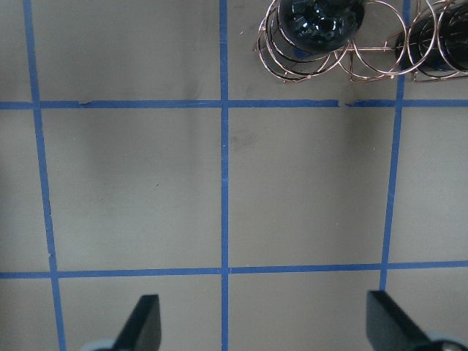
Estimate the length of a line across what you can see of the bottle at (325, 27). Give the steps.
Physical size ≈ 6.5 cm
Opposite edges: (280, 27), (358, 27)
Apparent size = 358 - 280 = 78 px
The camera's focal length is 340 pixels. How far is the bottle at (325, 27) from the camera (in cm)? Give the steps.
Distance from the camera = focal length · physical size / apparent size = 340 · 6.5 / 78 = 28.3 cm
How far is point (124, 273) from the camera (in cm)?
49.0
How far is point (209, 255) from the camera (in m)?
0.49
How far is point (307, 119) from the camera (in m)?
0.46
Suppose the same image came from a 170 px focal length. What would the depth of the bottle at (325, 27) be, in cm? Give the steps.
Distance from the camera = focal length · physical size / apparent size = 170 · 6.5 / 78 = 14.2 cm
